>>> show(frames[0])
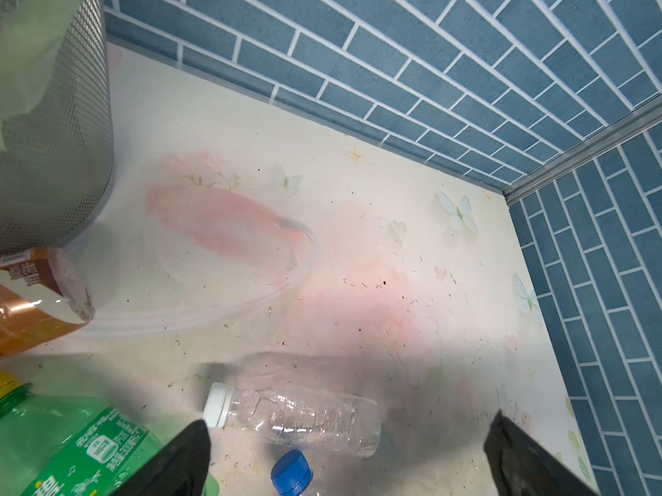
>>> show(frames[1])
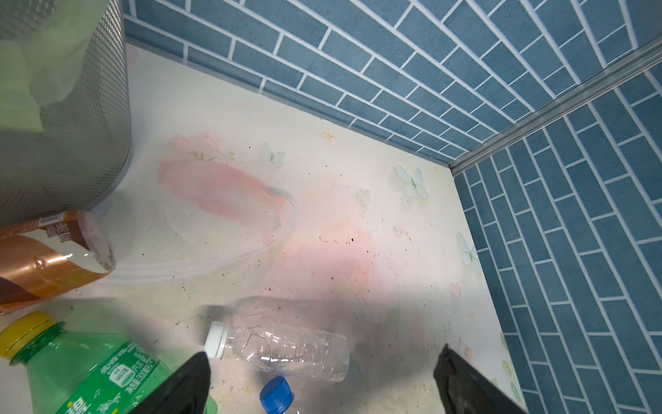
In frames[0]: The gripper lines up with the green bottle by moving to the left.
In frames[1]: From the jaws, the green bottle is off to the left as seen in the photo.
